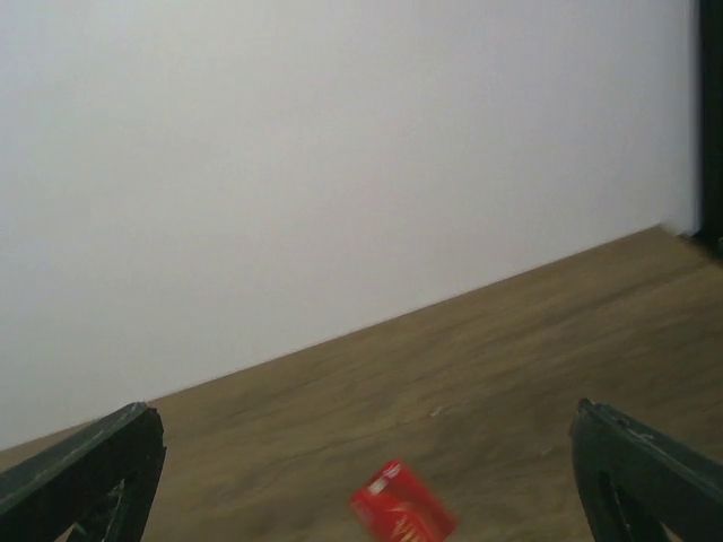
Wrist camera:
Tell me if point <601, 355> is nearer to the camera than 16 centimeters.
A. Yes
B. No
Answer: B
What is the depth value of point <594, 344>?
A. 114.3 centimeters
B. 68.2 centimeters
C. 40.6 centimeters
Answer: C
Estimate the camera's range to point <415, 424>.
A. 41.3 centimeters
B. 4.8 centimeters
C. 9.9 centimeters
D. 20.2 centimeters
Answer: A
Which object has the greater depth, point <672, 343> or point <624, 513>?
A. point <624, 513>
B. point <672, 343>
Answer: B
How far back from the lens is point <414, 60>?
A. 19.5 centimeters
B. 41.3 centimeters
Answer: B
